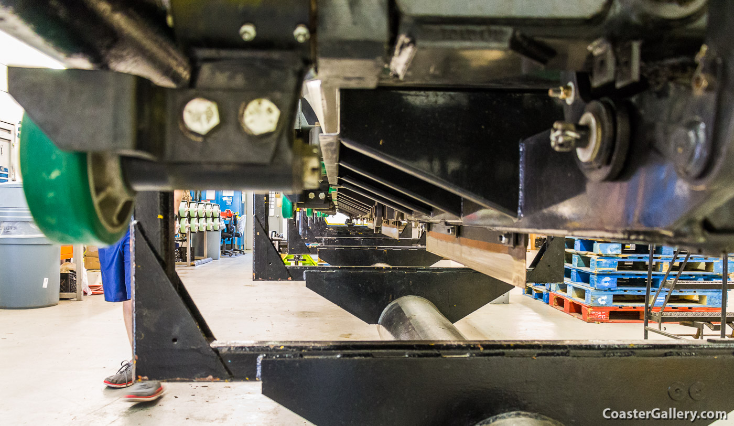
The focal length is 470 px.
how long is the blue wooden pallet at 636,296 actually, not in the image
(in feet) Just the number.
4.1
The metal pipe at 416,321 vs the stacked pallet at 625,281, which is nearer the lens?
metal pipe
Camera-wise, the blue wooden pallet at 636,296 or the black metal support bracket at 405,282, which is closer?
black metal support bracket
